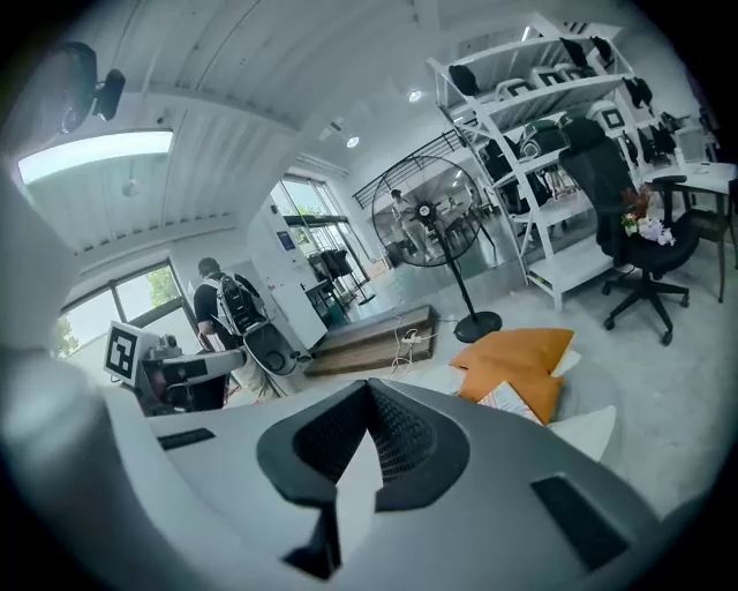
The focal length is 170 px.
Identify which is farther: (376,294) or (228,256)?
(376,294)

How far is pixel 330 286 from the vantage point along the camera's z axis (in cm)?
365.8

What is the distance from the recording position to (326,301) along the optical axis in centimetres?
382.6

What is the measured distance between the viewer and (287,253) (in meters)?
3.476

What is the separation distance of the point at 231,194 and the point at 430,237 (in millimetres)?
2954

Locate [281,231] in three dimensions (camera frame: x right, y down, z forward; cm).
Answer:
(-191.7, -144.4, 355.0)

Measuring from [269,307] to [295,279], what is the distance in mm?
1189

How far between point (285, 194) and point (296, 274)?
286.5cm

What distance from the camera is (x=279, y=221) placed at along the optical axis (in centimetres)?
357.6

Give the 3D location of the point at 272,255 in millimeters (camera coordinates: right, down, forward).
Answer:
(-1865, -793, 3142)

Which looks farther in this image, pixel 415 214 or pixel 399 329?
pixel 399 329

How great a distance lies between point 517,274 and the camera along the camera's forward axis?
1463 millimetres

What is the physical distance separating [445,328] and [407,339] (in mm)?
421

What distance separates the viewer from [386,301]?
263.0 cm

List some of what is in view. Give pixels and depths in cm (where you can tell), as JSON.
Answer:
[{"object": "book", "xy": [514, 399]}, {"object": "cushions", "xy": [520, 353], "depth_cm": 57.7}]

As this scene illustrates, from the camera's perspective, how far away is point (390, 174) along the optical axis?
1.129 metres

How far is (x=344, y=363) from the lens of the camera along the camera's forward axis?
6.491ft
